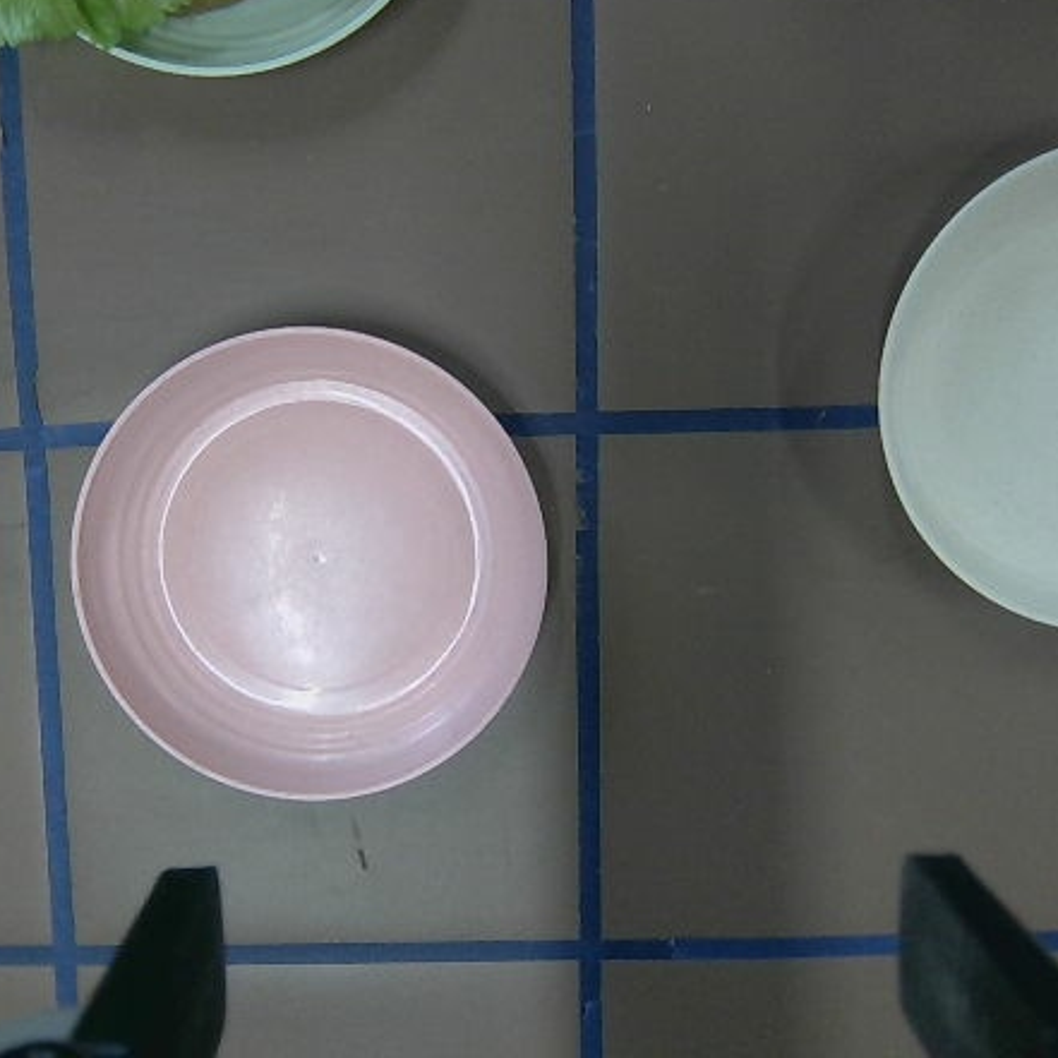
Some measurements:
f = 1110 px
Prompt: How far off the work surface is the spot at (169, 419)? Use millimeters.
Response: It's 17 mm up.

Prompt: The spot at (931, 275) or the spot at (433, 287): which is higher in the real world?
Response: The spot at (931, 275) is higher.

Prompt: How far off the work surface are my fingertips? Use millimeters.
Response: The tips are 332 mm up.

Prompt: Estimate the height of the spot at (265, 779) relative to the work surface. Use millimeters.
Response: It's 19 mm up.

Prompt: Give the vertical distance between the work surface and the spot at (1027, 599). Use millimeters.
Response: Its height is 22 mm.

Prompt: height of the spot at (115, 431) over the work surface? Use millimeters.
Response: It's 23 mm up.

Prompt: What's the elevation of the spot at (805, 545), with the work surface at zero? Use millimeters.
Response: Its height is 0 mm.

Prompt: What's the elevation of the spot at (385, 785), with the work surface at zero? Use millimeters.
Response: It's 24 mm up.

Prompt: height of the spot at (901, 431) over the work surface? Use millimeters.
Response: It's 19 mm up.

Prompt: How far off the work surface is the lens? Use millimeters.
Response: It's 484 mm up.

